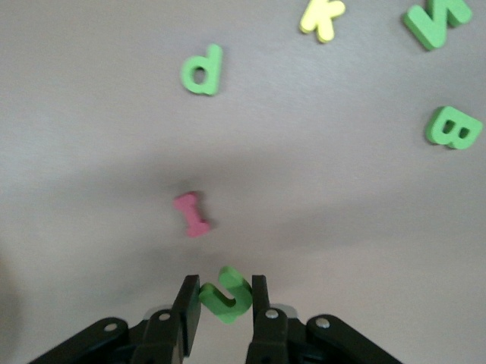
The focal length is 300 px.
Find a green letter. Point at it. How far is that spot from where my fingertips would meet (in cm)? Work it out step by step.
Where the fingertips would meet: pixel (225, 290), depth ≈ 16.4 cm
Green letter: pixel (209, 64), depth ≈ 19.4 cm
Forward = object depth − fingertip depth = 19.4 − 16.4 = 3.0 cm
Right of the fingertips ≈ -1.2 cm
Down from the fingertips ≈ -13.9 cm
Straight-line distance = √(forward² + right² + down²) = √(3.0² + (-1.2)² + (-13.9)²) = 14.3 cm
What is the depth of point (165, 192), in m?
0.218
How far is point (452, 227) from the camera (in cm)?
22.2
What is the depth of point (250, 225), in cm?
22.3
